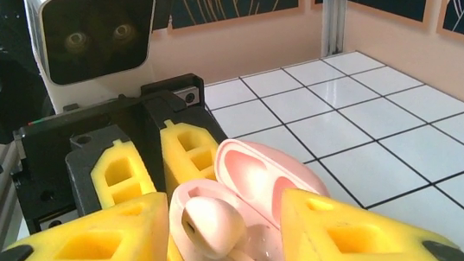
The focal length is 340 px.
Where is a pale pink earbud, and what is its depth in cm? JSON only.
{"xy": [212, 224], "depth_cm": 9.1}
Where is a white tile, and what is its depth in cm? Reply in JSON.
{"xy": [372, 174], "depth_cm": 44.7}
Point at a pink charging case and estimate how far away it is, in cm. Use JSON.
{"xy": [253, 172], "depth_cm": 11.4}
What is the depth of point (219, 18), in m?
0.765
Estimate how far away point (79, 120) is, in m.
0.149
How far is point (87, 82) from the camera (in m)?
0.157
